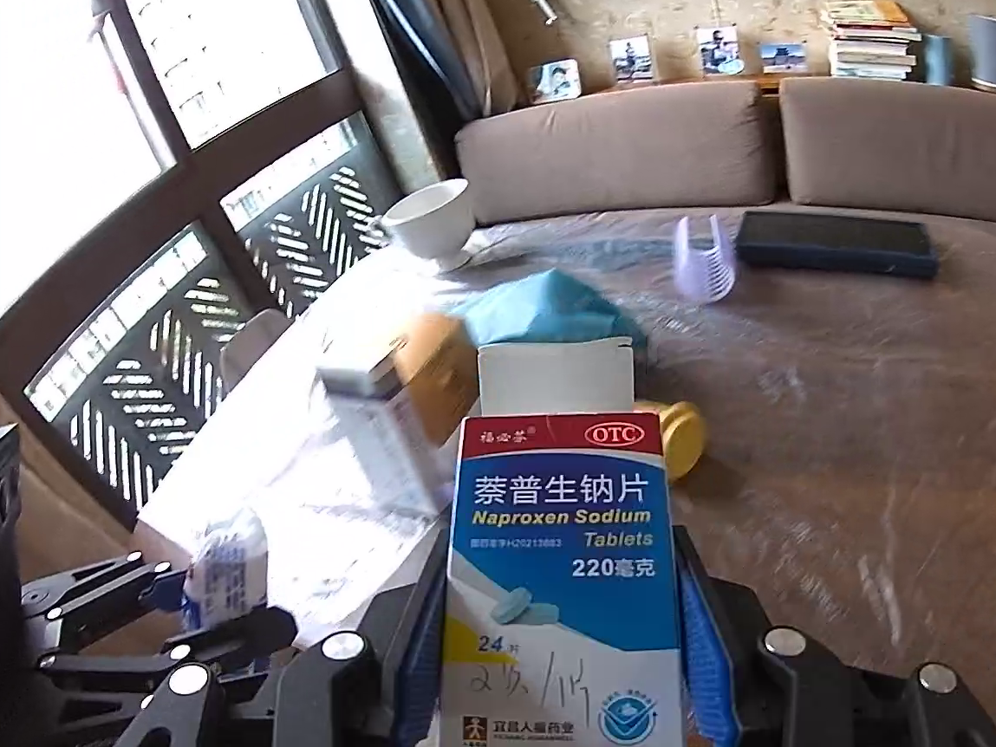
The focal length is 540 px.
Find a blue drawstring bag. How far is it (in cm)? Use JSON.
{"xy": [549, 304], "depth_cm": 28.5}
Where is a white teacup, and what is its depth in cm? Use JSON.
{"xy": [433, 223], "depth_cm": 44.9}
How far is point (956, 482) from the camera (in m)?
0.21
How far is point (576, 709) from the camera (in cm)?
8.5
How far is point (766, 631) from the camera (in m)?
0.08
